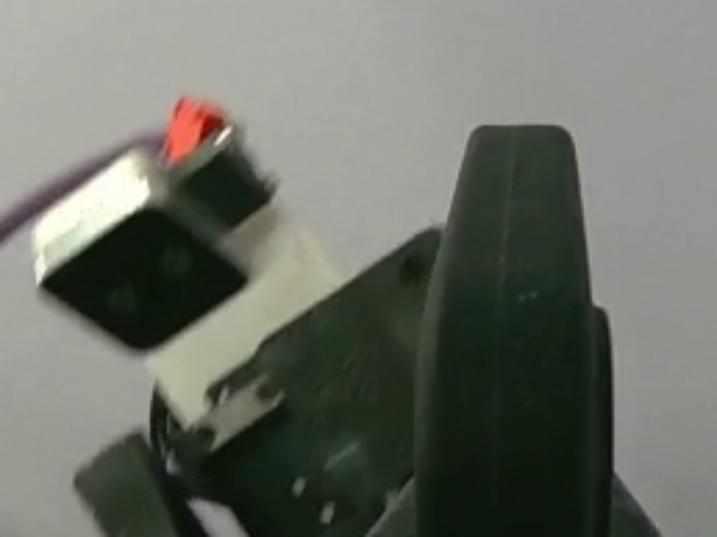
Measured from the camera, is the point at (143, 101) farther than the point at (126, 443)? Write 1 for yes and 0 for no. 1
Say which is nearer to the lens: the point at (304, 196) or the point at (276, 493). the point at (276, 493)
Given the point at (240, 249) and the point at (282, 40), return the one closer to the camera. the point at (240, 249)
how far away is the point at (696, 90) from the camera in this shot 28.3 in
